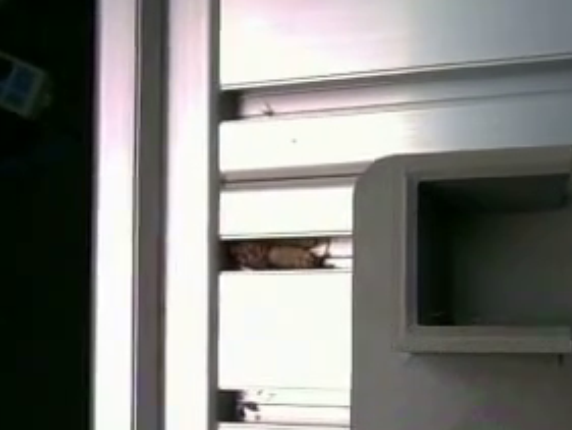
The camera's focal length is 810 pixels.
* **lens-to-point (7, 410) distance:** 121.2 cm
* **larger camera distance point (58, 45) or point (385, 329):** point (58, 45)
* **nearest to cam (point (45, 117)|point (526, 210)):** point (526, 210)
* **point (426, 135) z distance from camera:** 19.7 cm
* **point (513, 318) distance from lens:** 17.9 cm
